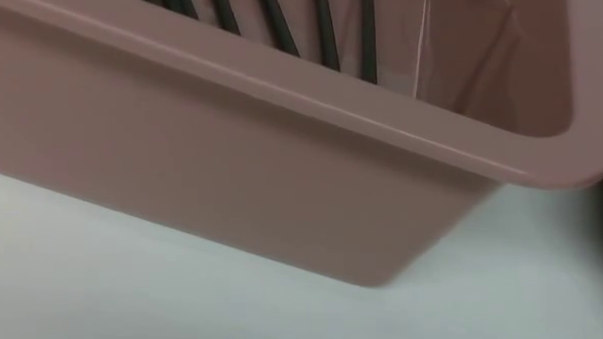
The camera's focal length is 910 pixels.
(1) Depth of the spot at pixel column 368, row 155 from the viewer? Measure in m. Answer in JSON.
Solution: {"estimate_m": 0.22}
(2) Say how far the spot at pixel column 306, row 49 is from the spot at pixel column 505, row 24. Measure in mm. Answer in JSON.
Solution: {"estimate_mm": 88}
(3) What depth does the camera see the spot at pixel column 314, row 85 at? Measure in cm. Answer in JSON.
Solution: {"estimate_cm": 20}
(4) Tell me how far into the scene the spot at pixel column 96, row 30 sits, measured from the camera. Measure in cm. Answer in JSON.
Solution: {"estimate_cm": 19}
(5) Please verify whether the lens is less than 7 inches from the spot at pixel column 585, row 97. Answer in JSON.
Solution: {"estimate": false}
